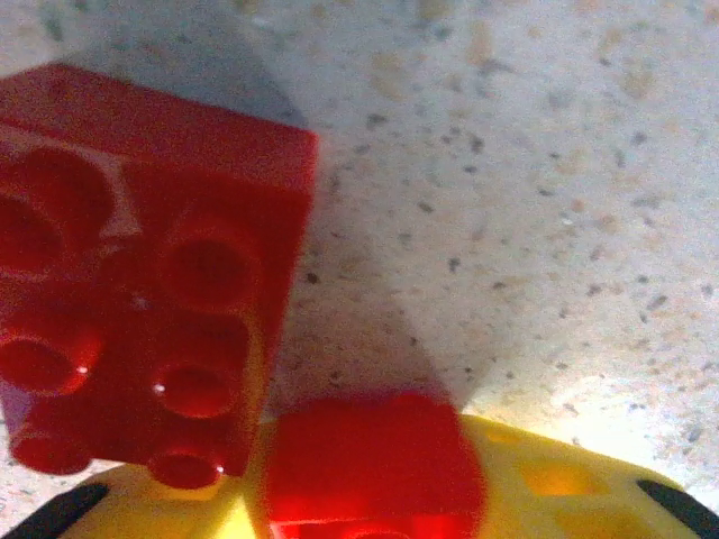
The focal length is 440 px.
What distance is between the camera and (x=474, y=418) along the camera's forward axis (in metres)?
0.086

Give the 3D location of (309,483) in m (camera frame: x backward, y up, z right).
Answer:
(-0.068, -0.032, -0.008)

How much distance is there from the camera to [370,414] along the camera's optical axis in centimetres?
7.9

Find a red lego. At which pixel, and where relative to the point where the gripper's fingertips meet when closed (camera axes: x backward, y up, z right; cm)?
[371, 455], offset (2.2, 0.5, 0.0)

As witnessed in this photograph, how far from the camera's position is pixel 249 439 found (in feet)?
0.197

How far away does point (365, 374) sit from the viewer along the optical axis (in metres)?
0.082

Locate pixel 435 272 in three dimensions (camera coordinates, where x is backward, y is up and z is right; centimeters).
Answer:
(-6.9, 0.0, 1.2)

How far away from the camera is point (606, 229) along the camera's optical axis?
6.6 cm

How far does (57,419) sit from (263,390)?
24mm

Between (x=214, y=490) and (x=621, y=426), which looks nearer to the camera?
(x=214, y=490)

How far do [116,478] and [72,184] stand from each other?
0.160ft

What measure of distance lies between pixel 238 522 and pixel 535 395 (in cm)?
5.9

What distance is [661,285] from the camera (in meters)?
0.073

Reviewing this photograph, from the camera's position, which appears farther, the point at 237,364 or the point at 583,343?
the point at 583,343

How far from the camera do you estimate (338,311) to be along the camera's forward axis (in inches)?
2.87

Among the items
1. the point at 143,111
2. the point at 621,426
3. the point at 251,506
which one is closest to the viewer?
the point at 143,111

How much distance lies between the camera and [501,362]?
81 mm

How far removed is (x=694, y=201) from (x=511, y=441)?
48mm
